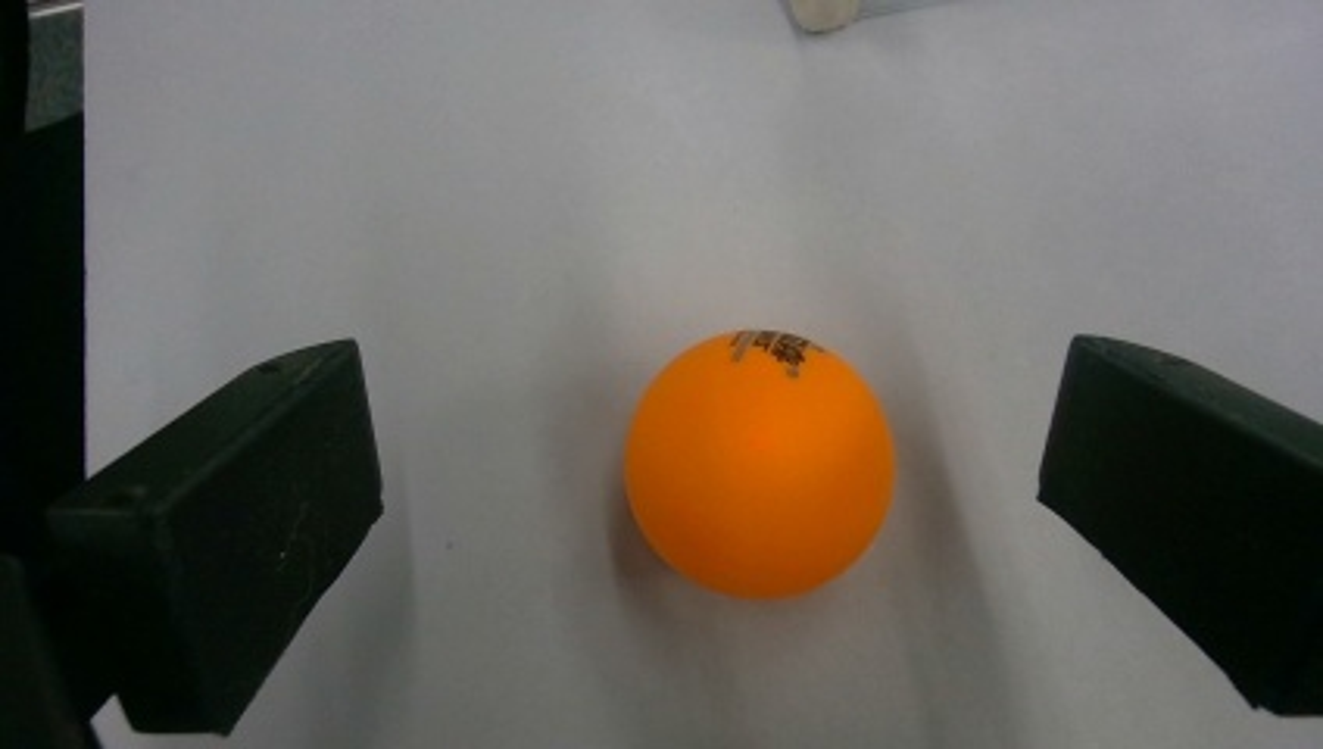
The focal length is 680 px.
The orange ball at (759, 463) is approximately 39 millimeters in width.
The camera is separated from the orange ball at (759, 463) by 90 millimeters.
